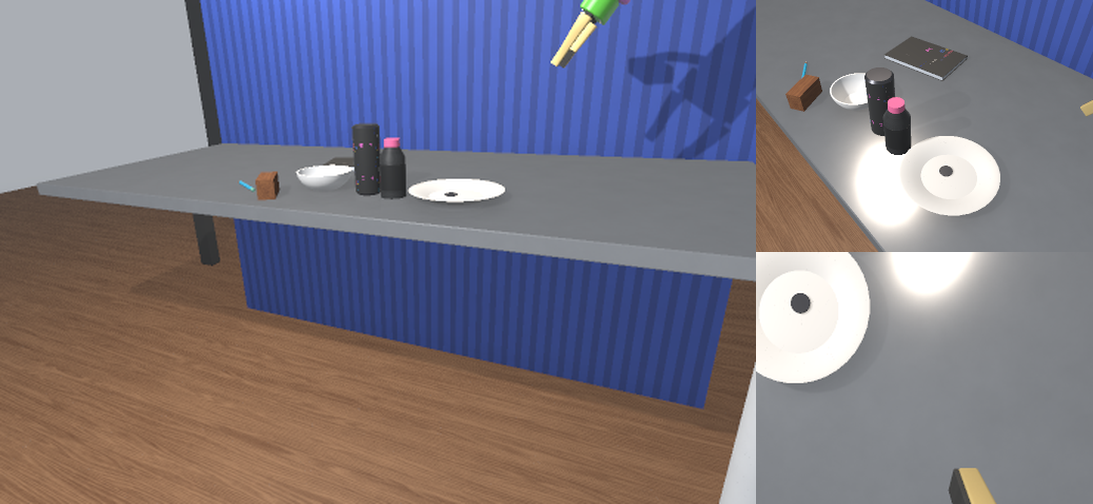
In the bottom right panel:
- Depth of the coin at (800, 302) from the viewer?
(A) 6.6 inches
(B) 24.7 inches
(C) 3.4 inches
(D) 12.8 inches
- D
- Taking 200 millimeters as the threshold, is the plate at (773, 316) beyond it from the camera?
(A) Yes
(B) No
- A
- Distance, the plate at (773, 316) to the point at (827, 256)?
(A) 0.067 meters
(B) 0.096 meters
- B
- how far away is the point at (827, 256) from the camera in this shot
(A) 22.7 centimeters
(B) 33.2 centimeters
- B
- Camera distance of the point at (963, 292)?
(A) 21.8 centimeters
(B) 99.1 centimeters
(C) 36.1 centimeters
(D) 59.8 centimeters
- C
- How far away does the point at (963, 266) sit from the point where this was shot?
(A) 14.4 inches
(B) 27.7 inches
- A
